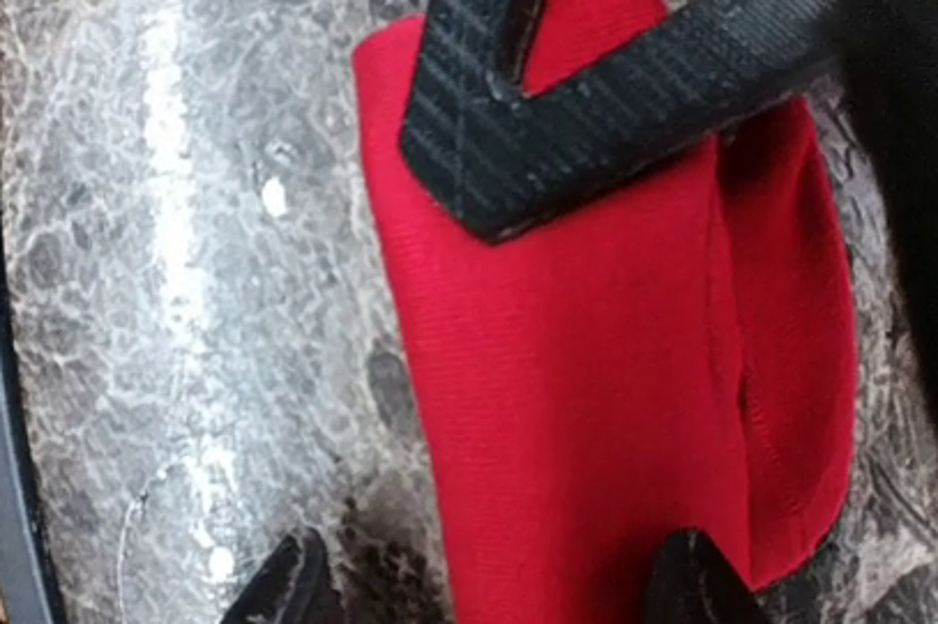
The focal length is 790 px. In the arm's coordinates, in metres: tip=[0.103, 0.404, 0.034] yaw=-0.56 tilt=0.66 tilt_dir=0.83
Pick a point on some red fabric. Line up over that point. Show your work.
Red fabric: pixel (632, 374)
Where the gripper would land: (496, 572)
Offset right in the picture ≈ 0.014 m
Offset up in the picture ≈ 0.022 m
Picture right, in the arm's axes = (cos(yaw), sin(yaw)) = (cos(-0.56), sin(-0.56)) = (0.847, -0.531)
Picture up, in the arm's axes = (-sin(yaw), cos(yaw)) = (0.531, 0.847)
Move = offset right × picture right + offset up × picture up = 0.014 × (0.847, -0.531) + 0.022 × (0.531, 0.847) = (0.024, 0.011) m
Target = tip + move = (0.103, 0.404) + (0.024, 0.011) = (0.127, 0.415) m
Distance to move = √(0.024² + 0.011²) = 0.026 m
Lined up before the move (within 0.02 m)? 0.026 ≥ 0.02, so no
